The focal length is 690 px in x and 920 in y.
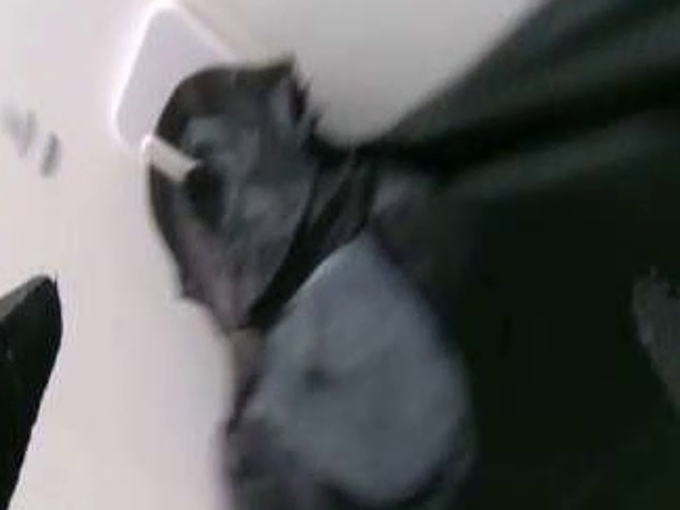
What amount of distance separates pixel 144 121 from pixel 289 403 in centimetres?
10.8

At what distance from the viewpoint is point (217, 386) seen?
1.000ft

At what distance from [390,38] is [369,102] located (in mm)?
19

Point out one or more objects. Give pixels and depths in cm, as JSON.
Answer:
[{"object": "knot", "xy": [249, 188], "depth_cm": 23.1}]

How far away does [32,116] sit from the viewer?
0.29 metres

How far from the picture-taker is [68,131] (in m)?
0.29

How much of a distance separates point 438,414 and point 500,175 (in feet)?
0.20

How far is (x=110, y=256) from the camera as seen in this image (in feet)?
0.98

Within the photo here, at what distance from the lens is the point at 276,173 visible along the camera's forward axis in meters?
0.23

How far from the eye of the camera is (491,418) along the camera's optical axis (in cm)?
23.4

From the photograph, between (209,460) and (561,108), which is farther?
(209,460)

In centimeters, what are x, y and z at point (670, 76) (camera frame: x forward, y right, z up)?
(20.1, 9.2, 3.7)

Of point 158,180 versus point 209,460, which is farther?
point 209,460

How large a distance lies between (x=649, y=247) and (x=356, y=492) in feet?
0.37

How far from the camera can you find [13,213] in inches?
12.01

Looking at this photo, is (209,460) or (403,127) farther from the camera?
(209,460)

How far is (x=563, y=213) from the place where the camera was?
0.706 ft

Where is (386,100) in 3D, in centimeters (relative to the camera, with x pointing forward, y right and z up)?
(25.4, 1.6, 4.2)
